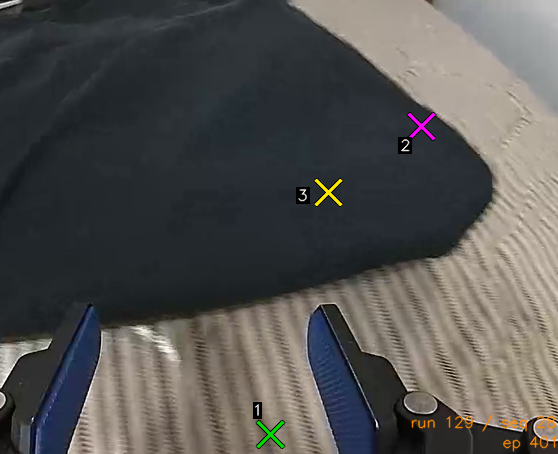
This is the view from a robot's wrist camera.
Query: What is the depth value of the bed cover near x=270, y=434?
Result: 6 in
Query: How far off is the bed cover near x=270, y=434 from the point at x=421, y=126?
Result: 7 in
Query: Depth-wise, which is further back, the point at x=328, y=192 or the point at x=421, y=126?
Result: The point at x=421, y=126
